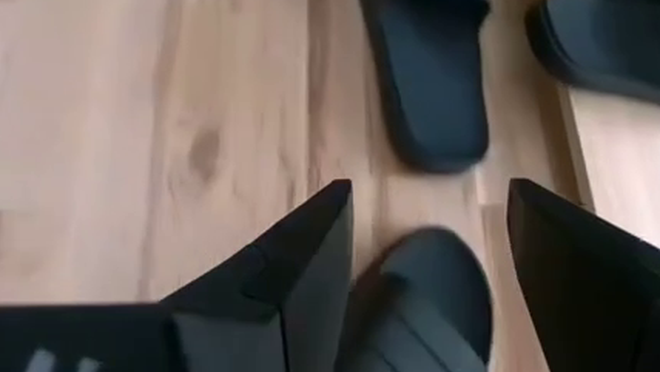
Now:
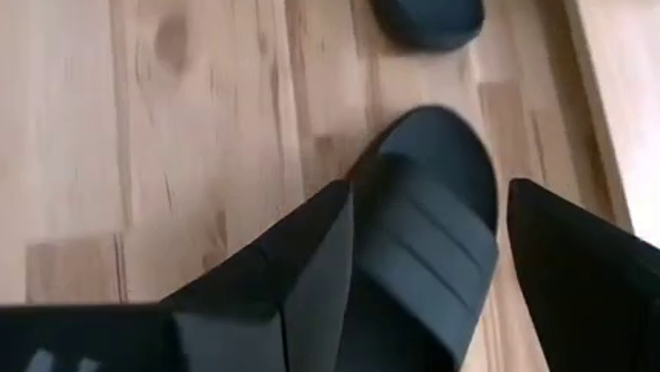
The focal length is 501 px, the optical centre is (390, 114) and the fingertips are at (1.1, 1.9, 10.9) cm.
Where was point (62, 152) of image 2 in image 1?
[94, 250]
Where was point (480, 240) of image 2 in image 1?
[467, 365]
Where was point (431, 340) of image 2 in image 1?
out of view
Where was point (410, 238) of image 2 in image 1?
[395, 356]
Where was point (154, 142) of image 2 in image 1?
[176, 244]
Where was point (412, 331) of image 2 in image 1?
out of view
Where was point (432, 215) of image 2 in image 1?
[420, 335]
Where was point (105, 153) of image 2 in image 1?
[131, 253]
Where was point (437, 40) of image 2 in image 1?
[444, 164]
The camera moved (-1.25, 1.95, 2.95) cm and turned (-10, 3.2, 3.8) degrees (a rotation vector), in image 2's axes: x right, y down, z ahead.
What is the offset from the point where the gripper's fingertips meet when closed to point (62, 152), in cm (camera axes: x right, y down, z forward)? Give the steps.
In image 1: (94, 250)
Lens distortion: small
With the camera's turn undone = (94, 250) rotated by (10, -3.2, -3.8) degrees = (73, 183)
Parallax in y = 183 − 152 = 31 px
Pixels from centre = 183 − 114 = 69 px
Depth = (focal length × move down − pixels from centre × move ahead) / parallax = (501 × 1.95 − 69 × 2.95) / 31 = (976.95 − 203.55) / 31 = 773.4 / 31 = 24.9 cm
Right of the camera ≈ -16.5 cm
Down from the camera ≈ 1.9 cm
Offset = (right, down, depth) − fingertips = (-16.5, 1.9, 24.9) − (1.1, 1.9, 10.9) = (-17.6, 0.0, 14.0) cm
Would closing now pinch that exact spot? no
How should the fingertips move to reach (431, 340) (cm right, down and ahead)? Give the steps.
In image 1: out of view, so can't triangulate
Estimated depth ≈ 22.7 cm
Right of the camera = (x − centre x) × depth / focal length = (431 − 390) × 22.7 / 501 = 1.9 cm
Down from the camera = (y − centre y) × depth / focal length = (340 − 114) × 22.7 / 501 = 10.2 cm
Offset = (right, down, depth) − fingertips = (1.9, 10.2, 22.7) − (1.1, 1.9, 10.9) = (0.8, 8.3, 11.8) cm
Would closing now pinch that exact spot? no
